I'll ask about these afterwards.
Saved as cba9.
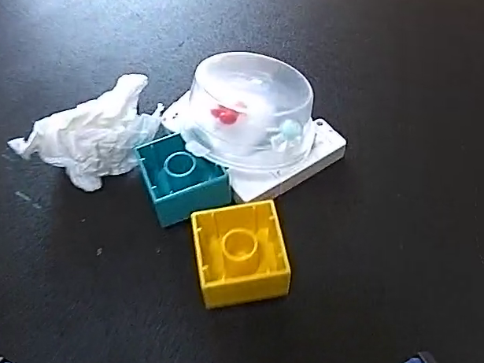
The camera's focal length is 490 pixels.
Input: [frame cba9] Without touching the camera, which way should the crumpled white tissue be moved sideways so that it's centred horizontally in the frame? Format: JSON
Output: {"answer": "right"}
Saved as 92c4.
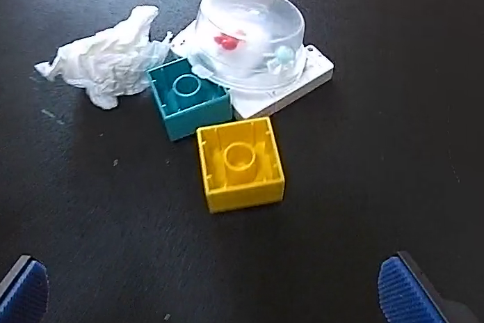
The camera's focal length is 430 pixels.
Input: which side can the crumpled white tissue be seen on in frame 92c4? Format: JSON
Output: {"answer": "left"}
